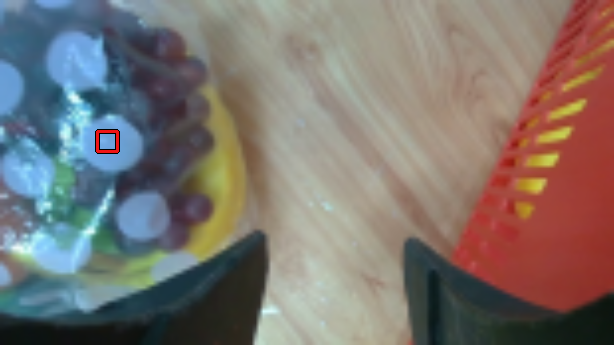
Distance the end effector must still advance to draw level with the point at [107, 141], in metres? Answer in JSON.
{"value_m": 0.048}

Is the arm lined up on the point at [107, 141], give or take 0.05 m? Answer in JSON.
{"value": false}

